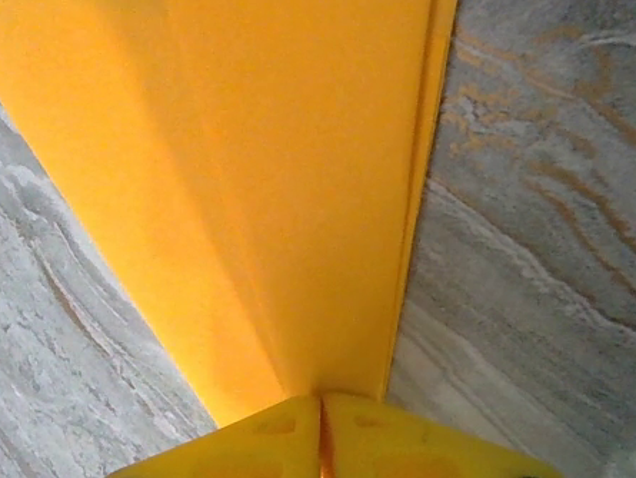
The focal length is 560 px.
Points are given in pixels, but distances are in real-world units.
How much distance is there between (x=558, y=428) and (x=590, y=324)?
17 millimetres

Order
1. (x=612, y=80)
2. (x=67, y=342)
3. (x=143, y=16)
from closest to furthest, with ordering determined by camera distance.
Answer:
(x=612, y=80) → (x=143, y=16) → (x=67, y=342)

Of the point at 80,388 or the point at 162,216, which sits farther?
the point at 80,388

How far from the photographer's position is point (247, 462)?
7.3cm

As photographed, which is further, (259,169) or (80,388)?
(80,388)

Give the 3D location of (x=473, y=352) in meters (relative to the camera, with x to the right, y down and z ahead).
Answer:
(0.022, 0.016, 0.079)

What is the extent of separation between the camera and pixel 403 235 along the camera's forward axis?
0.077m

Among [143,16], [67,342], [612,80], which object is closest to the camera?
[612,80]

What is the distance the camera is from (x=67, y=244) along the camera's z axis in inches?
4.34

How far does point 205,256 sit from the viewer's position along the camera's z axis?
0.094m

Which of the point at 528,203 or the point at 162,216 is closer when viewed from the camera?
the point at 528,203

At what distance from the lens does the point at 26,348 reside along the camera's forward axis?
13.0 centimetres

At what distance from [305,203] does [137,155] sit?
31 mm

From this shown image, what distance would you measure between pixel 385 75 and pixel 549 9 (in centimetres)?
2.0

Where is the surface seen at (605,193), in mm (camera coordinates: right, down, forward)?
(33, -5, 64)

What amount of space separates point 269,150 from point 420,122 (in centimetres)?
2.2

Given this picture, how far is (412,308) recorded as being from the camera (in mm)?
81

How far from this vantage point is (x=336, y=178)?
0.077 m

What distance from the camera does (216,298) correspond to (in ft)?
0.315

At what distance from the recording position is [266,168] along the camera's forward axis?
8.1cm

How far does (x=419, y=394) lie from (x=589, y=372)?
0.080 ft

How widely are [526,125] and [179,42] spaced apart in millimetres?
50

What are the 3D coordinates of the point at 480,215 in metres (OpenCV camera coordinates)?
(0.021, -0.003, 0.071)
